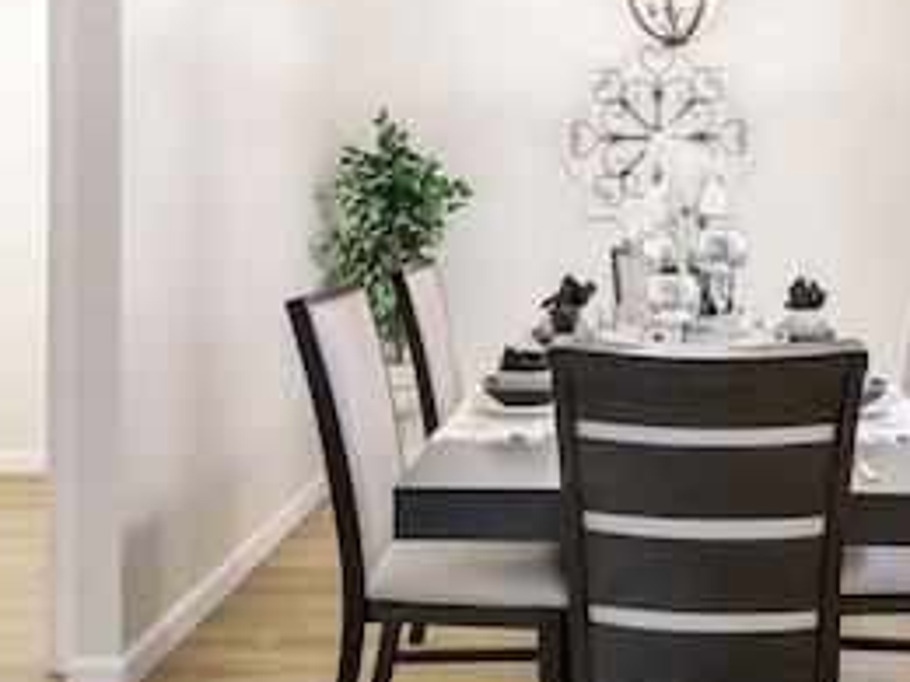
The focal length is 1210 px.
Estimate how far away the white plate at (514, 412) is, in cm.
274.1
